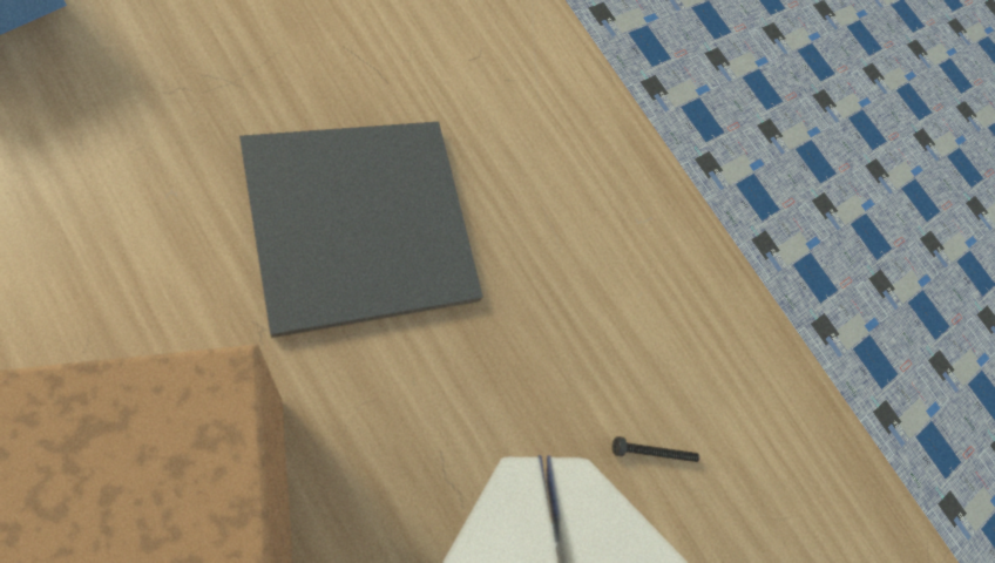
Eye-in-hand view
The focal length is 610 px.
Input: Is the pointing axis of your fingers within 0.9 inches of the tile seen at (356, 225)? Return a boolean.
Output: false
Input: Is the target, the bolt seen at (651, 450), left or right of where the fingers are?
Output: right
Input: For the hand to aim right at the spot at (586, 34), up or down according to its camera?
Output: up
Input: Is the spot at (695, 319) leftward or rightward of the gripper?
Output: right
